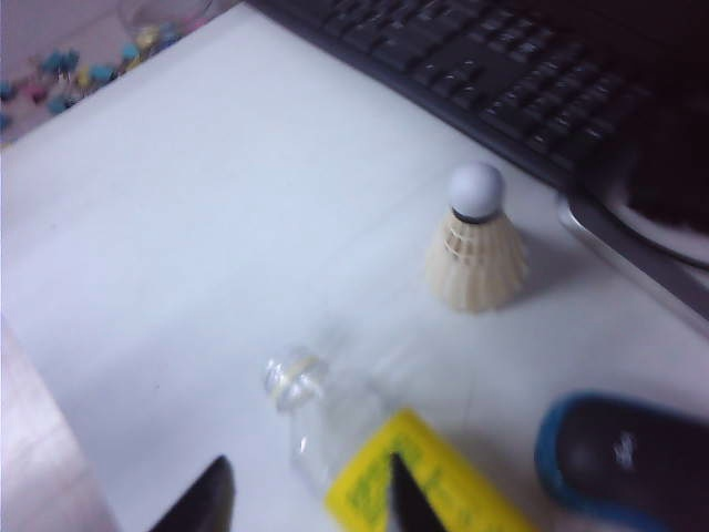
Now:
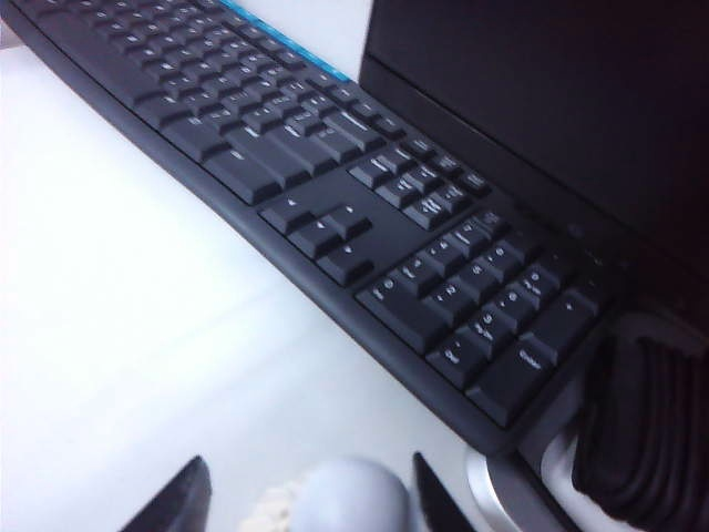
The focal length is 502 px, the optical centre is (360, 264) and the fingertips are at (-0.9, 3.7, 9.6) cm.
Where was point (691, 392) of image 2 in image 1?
out of view
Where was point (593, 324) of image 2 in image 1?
[645, 105]
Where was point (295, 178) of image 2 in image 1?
[431, 49]
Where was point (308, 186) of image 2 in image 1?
[440, 52]
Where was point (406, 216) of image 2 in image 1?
[509, 58]
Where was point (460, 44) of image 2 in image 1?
out of view
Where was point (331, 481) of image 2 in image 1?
[460, 172]
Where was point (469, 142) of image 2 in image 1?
out of view
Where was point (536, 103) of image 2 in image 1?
out of view
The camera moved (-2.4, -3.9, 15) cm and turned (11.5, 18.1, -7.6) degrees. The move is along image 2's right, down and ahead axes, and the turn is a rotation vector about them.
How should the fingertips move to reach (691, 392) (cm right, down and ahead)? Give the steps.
In image 1: out of view, so can't triangulate
Depth ≈ 19.3 cm
Right of the camera = (x − centre x) × depth / focal length = (691 − 360) × 19.3 / 502 = 12.7 cm
Down from the camera = (y − centre y) × depth / focal length = (392 − 264) × 19.3 / 502 = 4.9 cm
Offset = (right, down, depth) − fingertips = (12.7, 4.9, 19.3) − (-0.9, 3.7, 9.6) = (13.6, 1.2, 9.7) cm
Would closing now pinch that exact spot? no
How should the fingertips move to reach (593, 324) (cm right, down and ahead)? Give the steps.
In image 1: (645, 105)
Lens distortion: small
Corrected for the turn = (645, 105) rotated by (-11.5, -18.1, 7.6) degrees = (465, 246)
Shift in x = 465 − 593 = -128 px
Pixels from centre = 465 − 360 = 105 px
Depth = (focal length × move right − pixels from centre × move ahead) / shift = (502 × (-2.4) − 105 × 15) / (-128) = (-1204.8 − 1575) / (-128) = -2779.8 / (-128) = 21.7 cm
Right of the camera = (x − centre x) × depth / focal length = (593 − 360) × 21.7 / 502 = 10.1 cm
Down from the camera = (y − centre y) × depth / focal length = (324 − 264) × 21.7 / 502 = 2.6 cm
Offset = (right, down, depth) − fingertips = (10.1, 2.6, 21.7) − (-0.9, 3.7, 9.6) = (11.0, -1.1, 12.1) cm
Would closing now pinch that exact spot? no
